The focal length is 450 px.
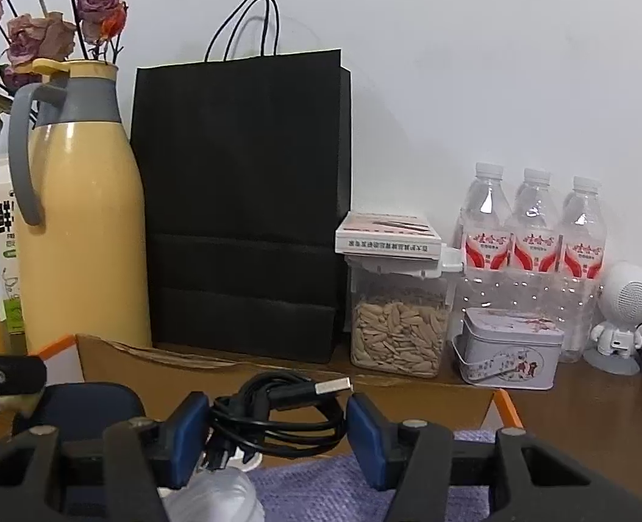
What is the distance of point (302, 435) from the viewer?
142mm

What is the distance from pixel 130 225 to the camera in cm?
40.1

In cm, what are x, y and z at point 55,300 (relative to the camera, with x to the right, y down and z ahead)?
(-24.0, 3.3, 36.1)

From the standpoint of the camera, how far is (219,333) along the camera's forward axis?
19.37 inches

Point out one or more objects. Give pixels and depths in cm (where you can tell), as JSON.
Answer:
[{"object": "coiled black USB cable", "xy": [277, 410]}, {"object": "box", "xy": [130, 352], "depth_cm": 31.4}, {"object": "clear plastic bottle", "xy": [216, 495]}, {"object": "purple cloth", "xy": [369, 495]}]

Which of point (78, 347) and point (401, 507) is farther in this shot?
point (78, 347)

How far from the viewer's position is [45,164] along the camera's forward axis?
1.124 ft

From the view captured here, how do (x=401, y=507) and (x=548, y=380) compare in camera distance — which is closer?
(x=401, y=507)

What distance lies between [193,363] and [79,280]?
15.0 centimetres

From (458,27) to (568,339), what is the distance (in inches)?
15.76

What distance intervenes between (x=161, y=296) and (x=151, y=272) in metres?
0.030

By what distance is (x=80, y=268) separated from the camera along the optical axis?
1.198 ft

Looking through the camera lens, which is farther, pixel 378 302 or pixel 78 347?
pixel 378 302

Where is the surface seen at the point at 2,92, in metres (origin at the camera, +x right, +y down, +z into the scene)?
(-0.426, -0.243, 0.478)

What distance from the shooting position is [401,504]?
64mm

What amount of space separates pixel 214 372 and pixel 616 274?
47.1 centimetres

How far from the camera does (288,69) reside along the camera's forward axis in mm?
433

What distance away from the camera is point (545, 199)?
490 mm
